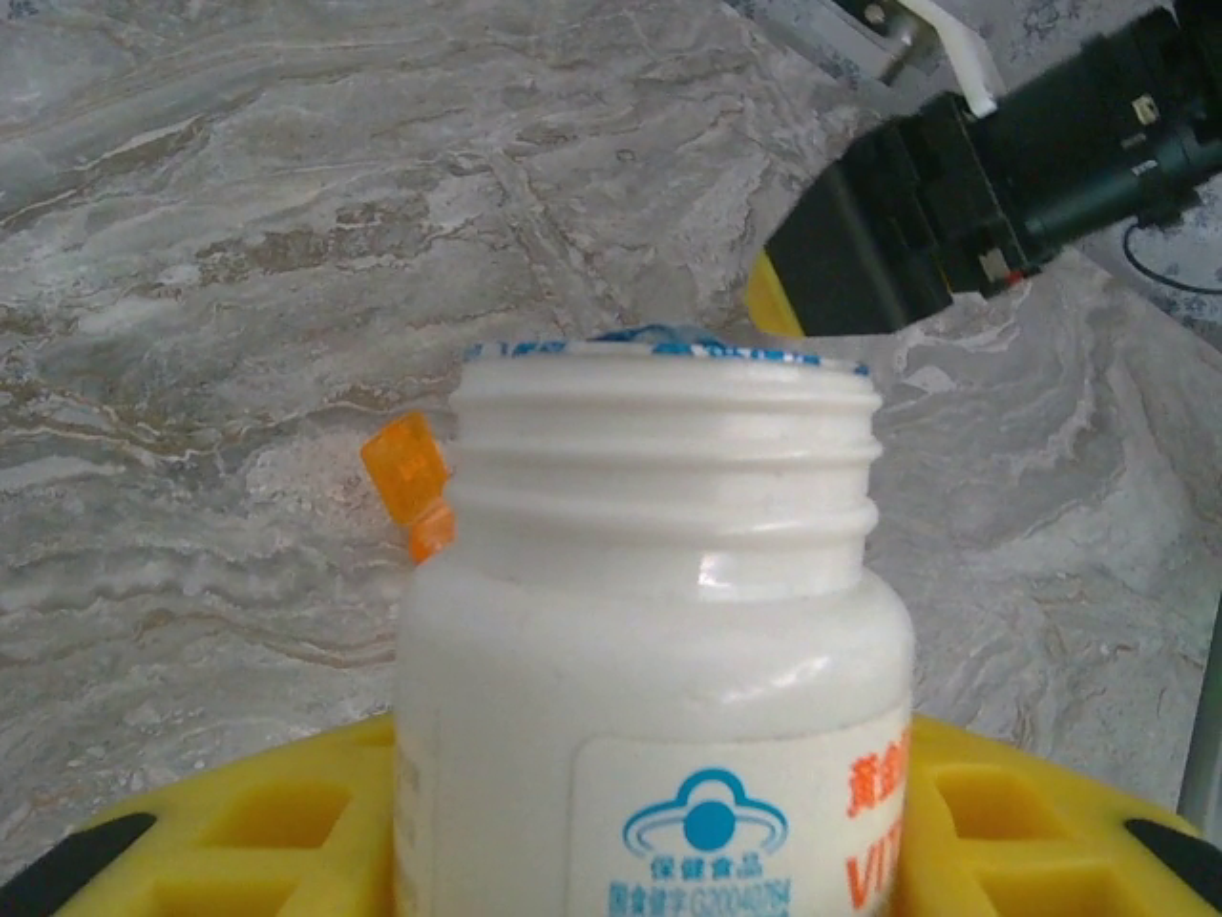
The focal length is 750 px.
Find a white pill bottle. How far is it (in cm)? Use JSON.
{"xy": [655, 692], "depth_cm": 4.9}
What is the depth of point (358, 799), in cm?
6.6
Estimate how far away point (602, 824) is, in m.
0.050
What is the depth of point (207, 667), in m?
0.265
